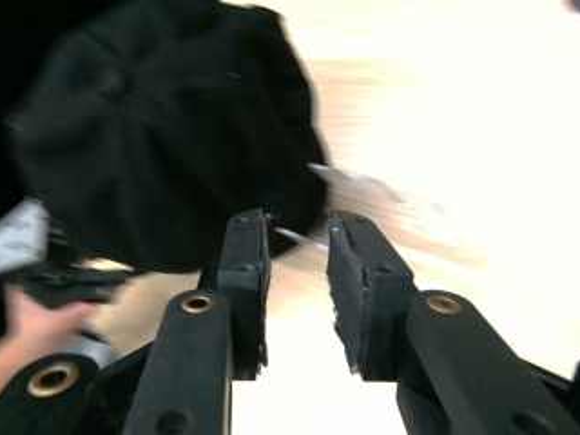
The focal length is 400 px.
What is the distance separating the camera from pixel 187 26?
25.1 cm

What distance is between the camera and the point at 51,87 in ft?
0.809

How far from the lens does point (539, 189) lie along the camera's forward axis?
0.314 metres

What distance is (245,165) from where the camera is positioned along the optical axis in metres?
0.258

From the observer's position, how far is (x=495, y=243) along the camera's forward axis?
0.316 metres

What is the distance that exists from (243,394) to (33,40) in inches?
46.16

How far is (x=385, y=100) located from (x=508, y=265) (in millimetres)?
203

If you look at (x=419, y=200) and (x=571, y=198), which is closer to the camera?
(x=571, y=198)

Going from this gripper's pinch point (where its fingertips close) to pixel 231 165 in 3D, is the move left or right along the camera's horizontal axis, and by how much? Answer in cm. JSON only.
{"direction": "left", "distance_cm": 3.9}

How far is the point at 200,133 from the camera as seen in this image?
0.773 feet

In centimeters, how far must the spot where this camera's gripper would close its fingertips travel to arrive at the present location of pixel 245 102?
15.6

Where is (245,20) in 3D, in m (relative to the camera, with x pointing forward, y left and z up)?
(0.254, 0.029, 0.128)

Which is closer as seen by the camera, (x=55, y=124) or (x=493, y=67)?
(x=55, y=124)

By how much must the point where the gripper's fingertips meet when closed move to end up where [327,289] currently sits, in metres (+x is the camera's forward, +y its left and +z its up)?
(0.266, -0.034, -0.062)

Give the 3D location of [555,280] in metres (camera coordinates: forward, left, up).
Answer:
(0.289, -0.186, -0.044)

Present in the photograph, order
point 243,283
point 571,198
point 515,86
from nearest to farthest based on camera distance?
point 243,283 < point 571,198 < point 515,86

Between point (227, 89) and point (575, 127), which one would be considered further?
point (575, 127)

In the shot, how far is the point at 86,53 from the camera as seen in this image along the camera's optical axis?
251mm

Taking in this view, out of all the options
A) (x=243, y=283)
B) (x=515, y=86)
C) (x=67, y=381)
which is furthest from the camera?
(x=515, y=86)

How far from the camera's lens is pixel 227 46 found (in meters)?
0.242

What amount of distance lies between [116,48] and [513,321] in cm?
33.2

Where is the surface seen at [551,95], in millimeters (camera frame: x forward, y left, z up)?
(334, -212, 100)

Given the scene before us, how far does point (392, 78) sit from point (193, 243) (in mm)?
287

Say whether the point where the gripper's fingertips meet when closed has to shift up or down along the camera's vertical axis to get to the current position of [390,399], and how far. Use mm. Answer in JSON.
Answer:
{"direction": "down", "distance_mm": 138}

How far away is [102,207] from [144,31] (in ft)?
0.387

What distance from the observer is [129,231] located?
0.816 ft

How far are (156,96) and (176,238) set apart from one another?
3.52 inches
